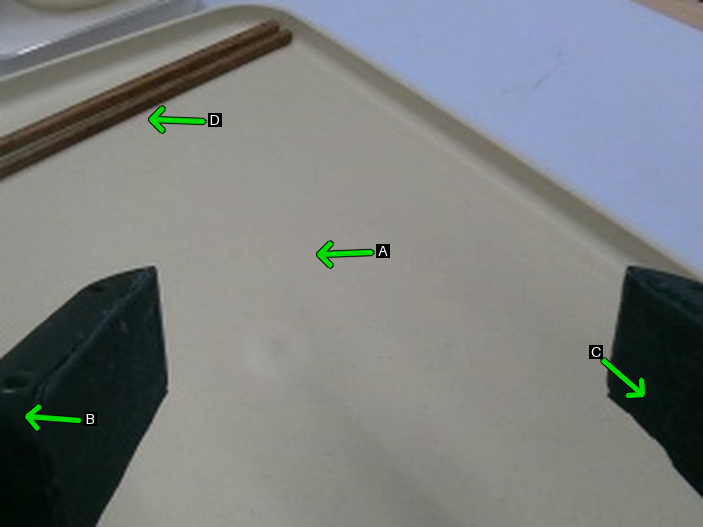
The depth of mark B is 61 mm.
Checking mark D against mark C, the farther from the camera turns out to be mark D.
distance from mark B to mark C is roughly 90 mm
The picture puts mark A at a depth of 216 mm.
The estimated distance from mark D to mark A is 113 mm.
